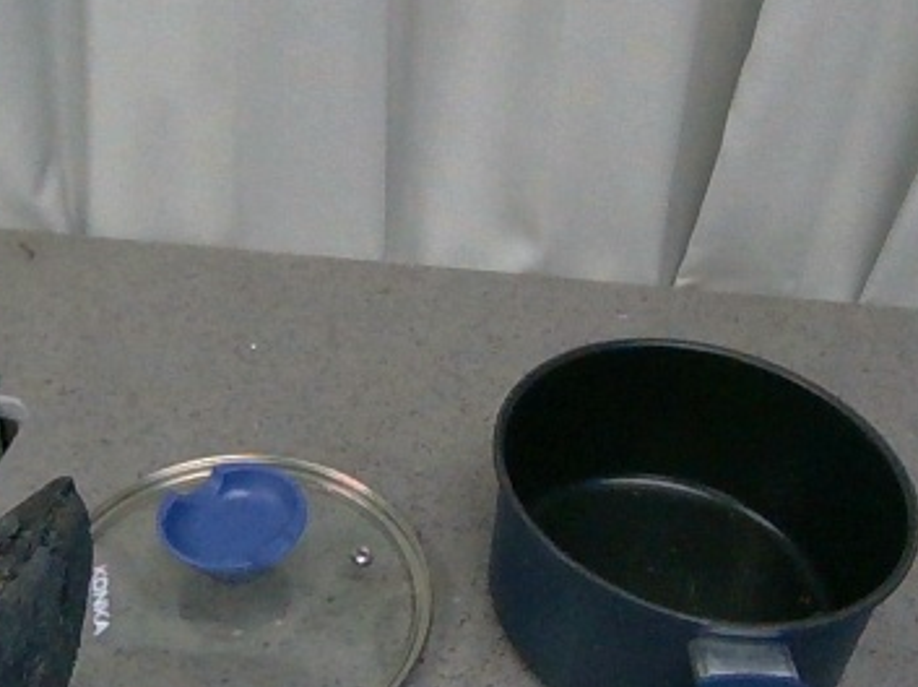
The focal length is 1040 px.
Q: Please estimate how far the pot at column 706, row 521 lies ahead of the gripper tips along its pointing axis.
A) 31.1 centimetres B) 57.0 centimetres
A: A) 31.1 centimetres
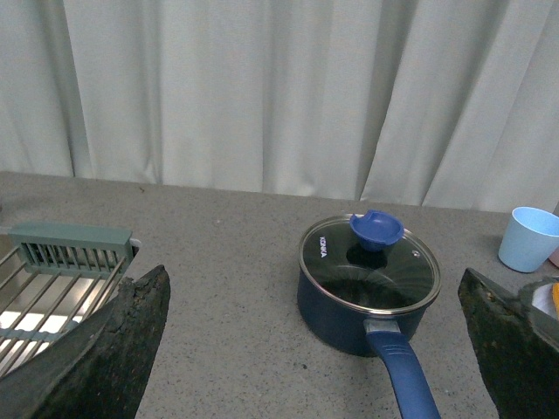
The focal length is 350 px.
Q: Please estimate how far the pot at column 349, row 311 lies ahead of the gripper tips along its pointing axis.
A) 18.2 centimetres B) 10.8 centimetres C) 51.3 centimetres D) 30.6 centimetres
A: A) 18.2 centimetres
